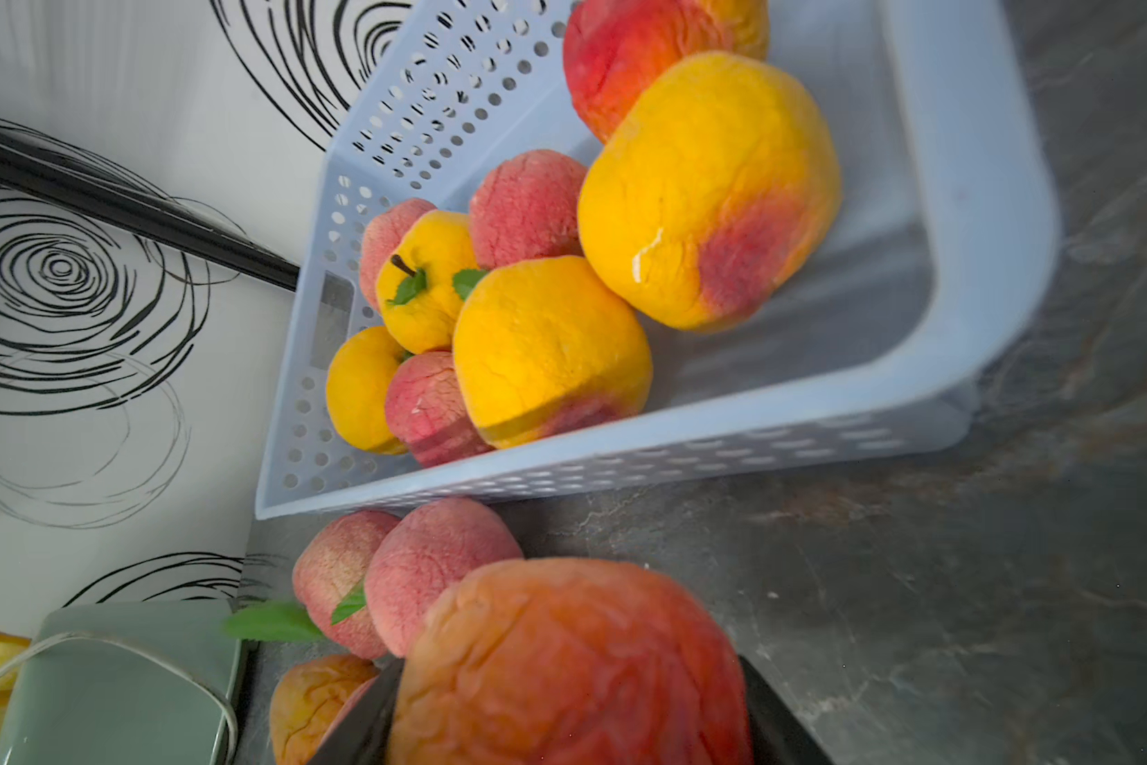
Splitting the image down the middle and listing items per half, on which half's list, right or left, does the green leaf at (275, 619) not appear?
right

To get the basket at (954, 258) out of the picture by the shortest sideways route, do I slide it right or left?
right

Should the photographer's focus distance for the orange peach at (571, 717) be set farther or nearer compared with that for the green leaf?
nearer

If the photo were a map with north at the top, would the orange-yellow peach at (709, 203) be north of the green leaf?
yes

A caption banner slides in from one edge of the photo. From which edge, top or bottom, must it come to cover the green leaf before the orange-yellow peach at (709, 203)?
bottom

Would `dist(the green leaf) > dist(the orange peach at (571, 717))` evaluate to true, with dist measured from the camera?
yes

